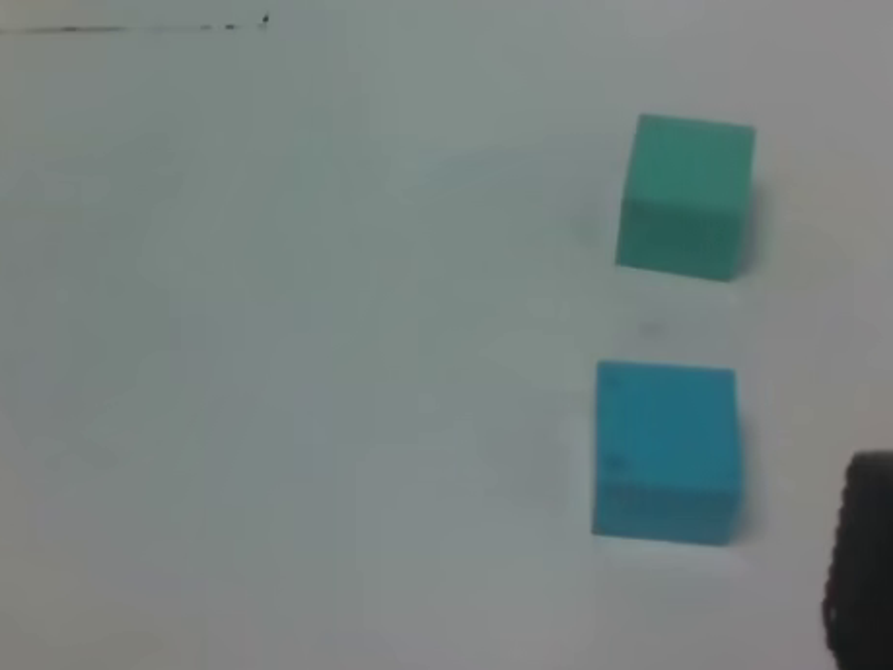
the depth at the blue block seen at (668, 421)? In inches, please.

~13.4 in

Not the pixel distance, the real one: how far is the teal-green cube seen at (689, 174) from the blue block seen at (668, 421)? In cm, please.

~8.9 cm

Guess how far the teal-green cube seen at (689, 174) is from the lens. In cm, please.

~38.8 cm

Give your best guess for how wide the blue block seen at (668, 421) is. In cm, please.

~3.9 cm

